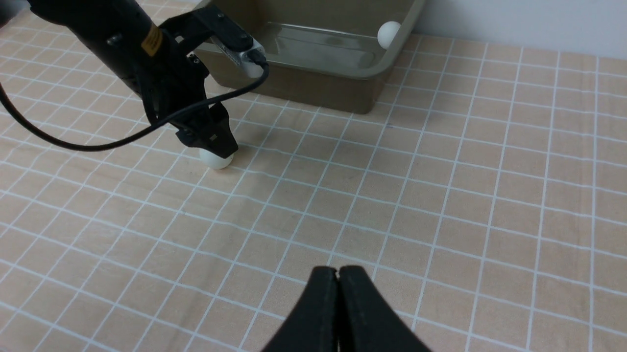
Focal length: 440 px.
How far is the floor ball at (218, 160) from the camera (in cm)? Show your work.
True size ≈ 3.7 cm
Opposite edges: (200, 158), (230, 162)
Apparent size = √((230 − 200)² + (162 − 158)²) = 30 px
Distance = focal length × true size ÷ apparent size = 440 × 3.7 ÷ 30 = 54.3 cm
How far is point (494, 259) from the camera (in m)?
0.429
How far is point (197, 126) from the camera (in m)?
0.443
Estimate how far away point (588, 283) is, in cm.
40.9
